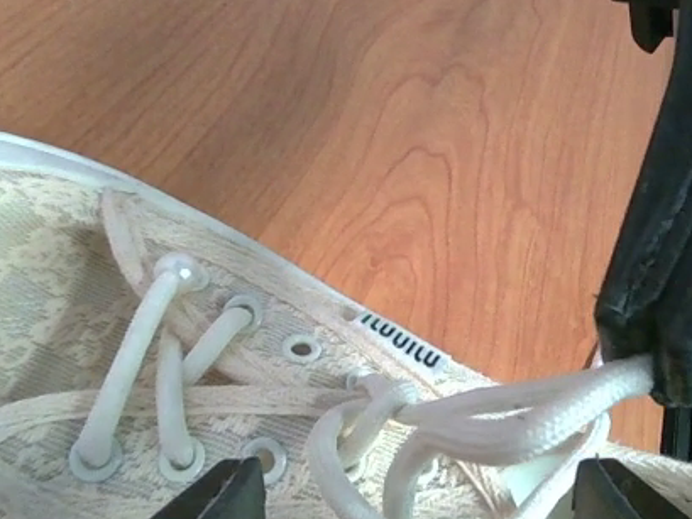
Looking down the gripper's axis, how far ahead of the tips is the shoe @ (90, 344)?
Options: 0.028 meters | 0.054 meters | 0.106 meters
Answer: 0.054 meters
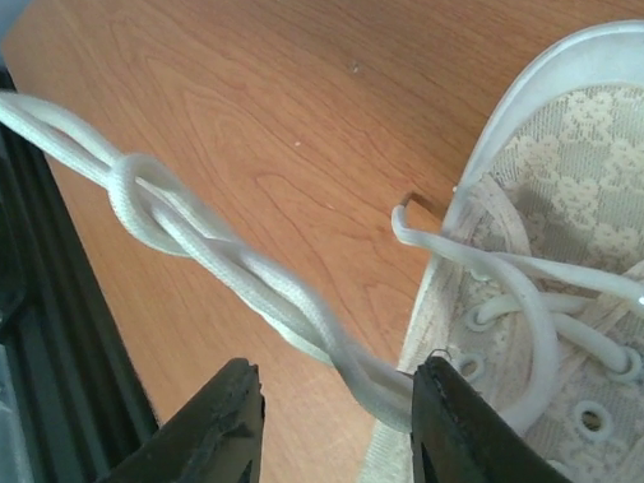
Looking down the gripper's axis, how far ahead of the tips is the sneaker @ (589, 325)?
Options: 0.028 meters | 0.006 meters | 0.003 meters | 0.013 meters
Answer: 0.028 meters
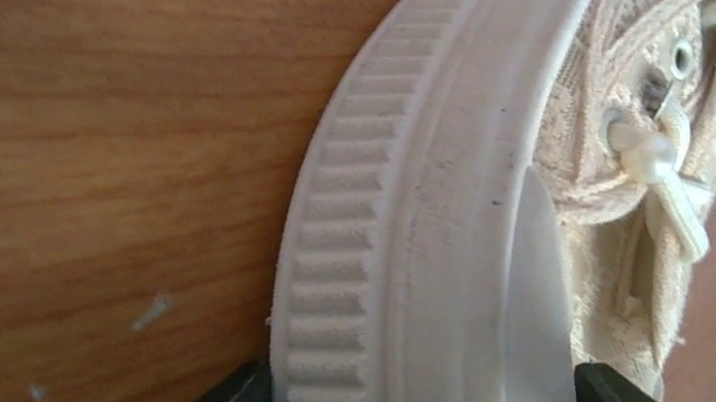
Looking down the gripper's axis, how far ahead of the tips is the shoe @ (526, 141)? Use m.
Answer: 0.006 meters
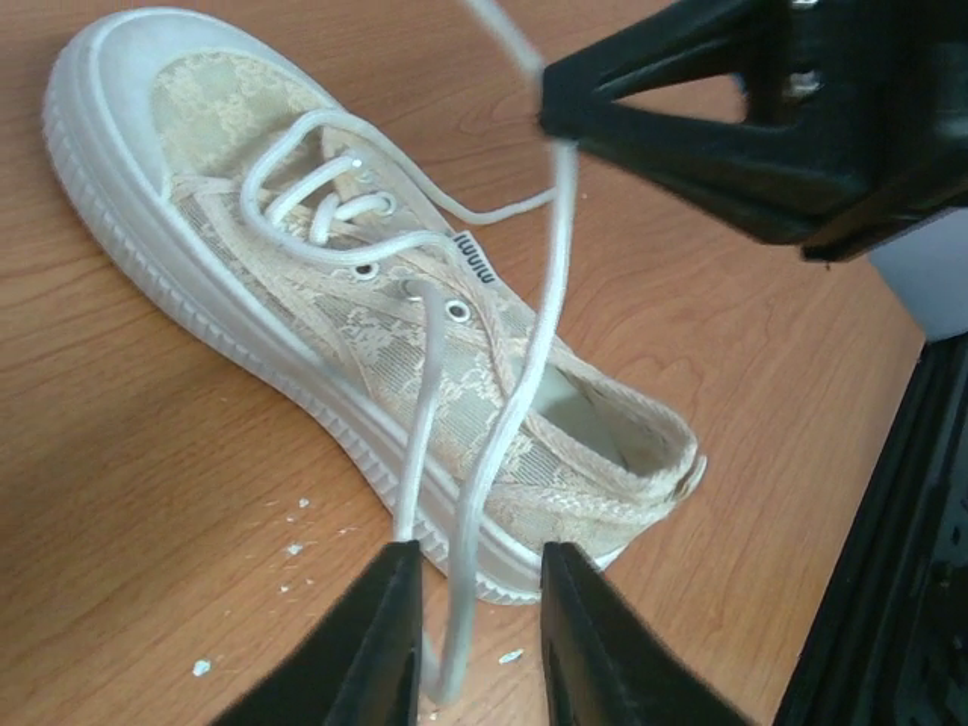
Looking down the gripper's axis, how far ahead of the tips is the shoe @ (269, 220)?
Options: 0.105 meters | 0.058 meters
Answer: 0.105 meters
